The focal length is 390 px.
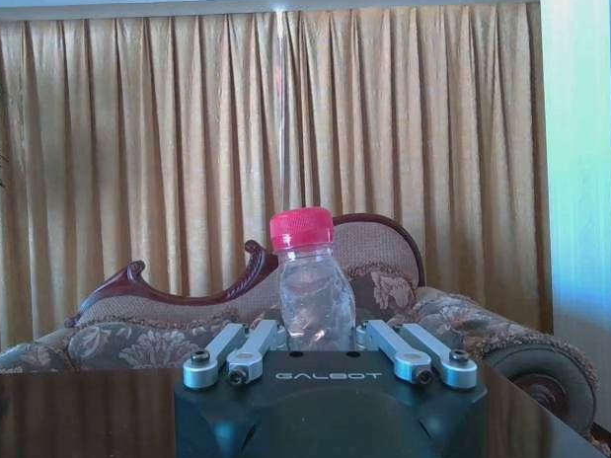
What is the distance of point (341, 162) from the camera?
2.447 meters

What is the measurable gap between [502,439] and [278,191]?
80.33 inches

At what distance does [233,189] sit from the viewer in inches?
93.57

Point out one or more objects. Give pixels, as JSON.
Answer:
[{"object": "clear plastic bottle", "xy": [316, 285]}]

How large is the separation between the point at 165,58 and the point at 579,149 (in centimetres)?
230.2

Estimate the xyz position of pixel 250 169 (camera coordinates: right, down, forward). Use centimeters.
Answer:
(-34.0, -36.6, 236.1)

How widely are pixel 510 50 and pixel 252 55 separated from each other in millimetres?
1635

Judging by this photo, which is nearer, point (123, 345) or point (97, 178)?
point (123, 345)

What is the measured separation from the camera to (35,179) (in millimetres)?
2338

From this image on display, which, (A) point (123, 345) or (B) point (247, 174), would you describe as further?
(B) point (247, 174)

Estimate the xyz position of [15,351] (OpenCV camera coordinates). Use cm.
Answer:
(-111.0, 47.1, 143.7)

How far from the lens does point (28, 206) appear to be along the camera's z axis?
233.5 centimetres

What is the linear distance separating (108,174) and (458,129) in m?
2.225

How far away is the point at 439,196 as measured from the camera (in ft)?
8.011

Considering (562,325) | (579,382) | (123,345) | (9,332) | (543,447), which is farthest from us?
(9,332)

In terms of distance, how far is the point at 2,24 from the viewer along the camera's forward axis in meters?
2.313

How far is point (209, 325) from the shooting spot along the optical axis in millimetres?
1623

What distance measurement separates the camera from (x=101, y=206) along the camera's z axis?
236.4 cm
